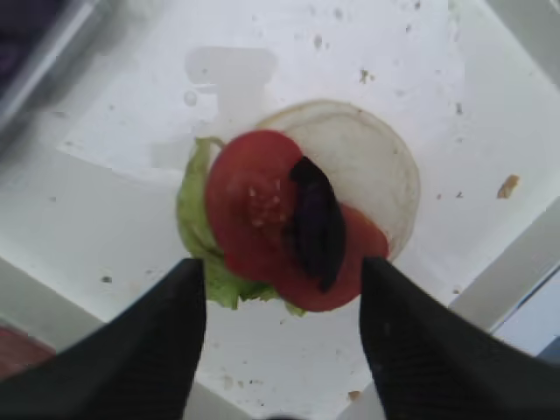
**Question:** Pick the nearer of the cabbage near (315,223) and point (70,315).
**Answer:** the cabbage near (315,223)

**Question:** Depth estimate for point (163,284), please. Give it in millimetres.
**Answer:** about 99 mm

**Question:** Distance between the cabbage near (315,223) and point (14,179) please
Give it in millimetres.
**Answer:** about 137 mm

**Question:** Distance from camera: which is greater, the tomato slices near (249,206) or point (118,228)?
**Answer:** point (118,228)

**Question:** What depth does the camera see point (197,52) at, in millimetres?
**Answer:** about 185 mm

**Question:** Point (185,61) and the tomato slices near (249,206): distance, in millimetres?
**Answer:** about 68 mm

